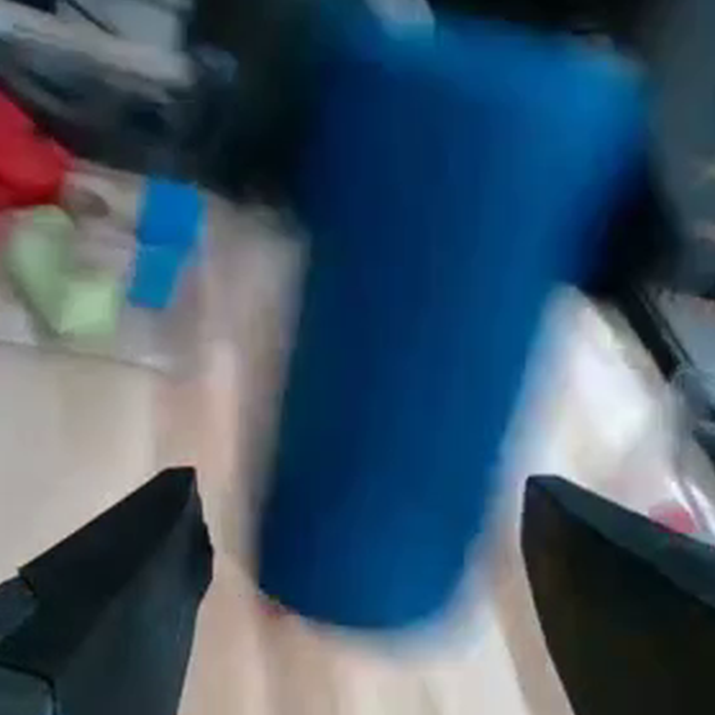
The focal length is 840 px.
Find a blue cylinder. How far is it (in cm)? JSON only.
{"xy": [475, 139], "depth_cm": 7.1}
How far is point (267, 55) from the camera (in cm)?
8.4
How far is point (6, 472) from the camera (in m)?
0.360
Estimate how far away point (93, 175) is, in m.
0.513
